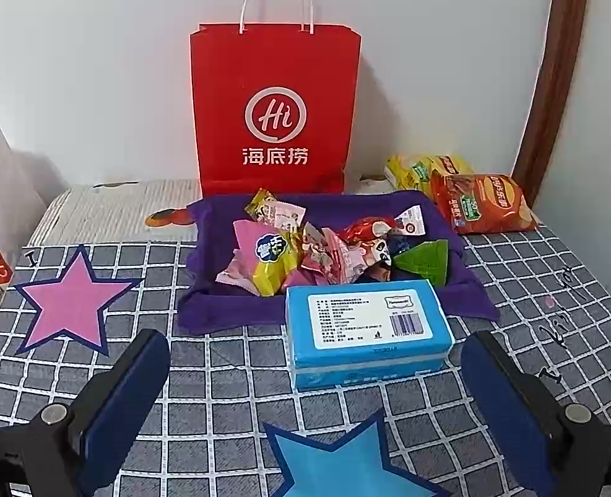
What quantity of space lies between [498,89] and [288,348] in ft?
2.140

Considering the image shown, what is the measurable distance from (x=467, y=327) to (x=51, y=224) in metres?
0.632

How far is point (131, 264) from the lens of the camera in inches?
18.48

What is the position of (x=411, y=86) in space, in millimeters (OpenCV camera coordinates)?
(193, -294, 631)

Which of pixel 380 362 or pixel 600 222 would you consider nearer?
pixel 380 362

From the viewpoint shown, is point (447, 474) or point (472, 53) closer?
point (447, 474)

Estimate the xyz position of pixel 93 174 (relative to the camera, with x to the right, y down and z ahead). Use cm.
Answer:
(-39.3, -13.1, 61.5)

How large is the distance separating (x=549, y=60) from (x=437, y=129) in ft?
1.016

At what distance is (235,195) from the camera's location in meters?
0.552

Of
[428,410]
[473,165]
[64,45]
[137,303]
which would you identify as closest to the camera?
[428,410]

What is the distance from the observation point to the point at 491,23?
1.863 ft

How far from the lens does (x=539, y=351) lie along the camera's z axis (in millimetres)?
390

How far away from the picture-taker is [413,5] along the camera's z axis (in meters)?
0.533

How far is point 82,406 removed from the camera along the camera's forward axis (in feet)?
0.237

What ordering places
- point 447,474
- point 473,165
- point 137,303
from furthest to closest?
point 473,165 → point 137,303 → point 447,474

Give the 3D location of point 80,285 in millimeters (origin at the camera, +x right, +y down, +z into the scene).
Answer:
(-292, 51, 433)

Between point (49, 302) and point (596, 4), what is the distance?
1058 millimetres

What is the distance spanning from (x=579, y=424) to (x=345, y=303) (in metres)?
0.311

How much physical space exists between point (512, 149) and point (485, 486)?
0.734m

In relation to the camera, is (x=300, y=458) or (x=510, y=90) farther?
(x=510, y=90)

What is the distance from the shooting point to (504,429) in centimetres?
8.0

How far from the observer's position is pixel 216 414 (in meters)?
0.328

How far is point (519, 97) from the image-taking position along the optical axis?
2.231 ft
